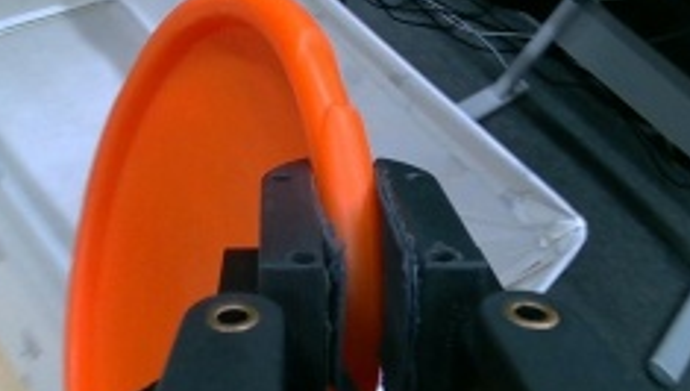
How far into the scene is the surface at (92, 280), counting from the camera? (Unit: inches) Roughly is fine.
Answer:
about 9 inches
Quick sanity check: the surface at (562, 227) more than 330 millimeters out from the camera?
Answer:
yep
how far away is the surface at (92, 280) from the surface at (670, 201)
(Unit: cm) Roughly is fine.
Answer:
about 197 centimeters
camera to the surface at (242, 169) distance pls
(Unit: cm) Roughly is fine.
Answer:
about 18 centimeters
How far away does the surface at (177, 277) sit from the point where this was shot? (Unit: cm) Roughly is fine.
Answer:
about 20 centimeters
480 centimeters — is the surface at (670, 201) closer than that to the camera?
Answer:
yep
